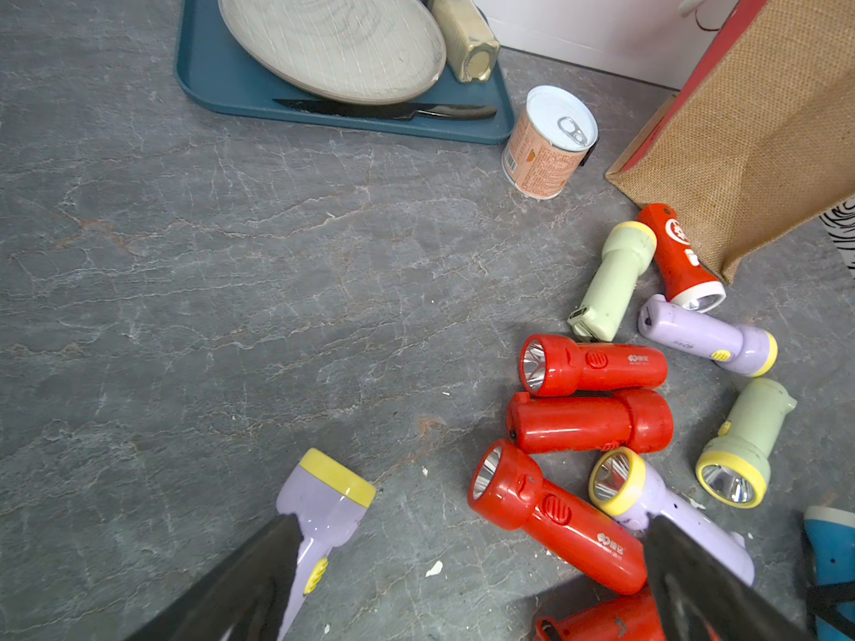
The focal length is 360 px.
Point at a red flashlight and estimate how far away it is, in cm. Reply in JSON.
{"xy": [562, 366], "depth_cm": 25.7}
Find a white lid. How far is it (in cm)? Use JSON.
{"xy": [562, 118], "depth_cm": 33.7}
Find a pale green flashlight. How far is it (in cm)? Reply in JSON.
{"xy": [630, 245], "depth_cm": 33.1}
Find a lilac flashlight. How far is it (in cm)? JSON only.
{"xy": [740, 348], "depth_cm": 32.9}
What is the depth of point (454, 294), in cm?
30.2
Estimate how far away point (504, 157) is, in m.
0.37
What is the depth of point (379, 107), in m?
0.34
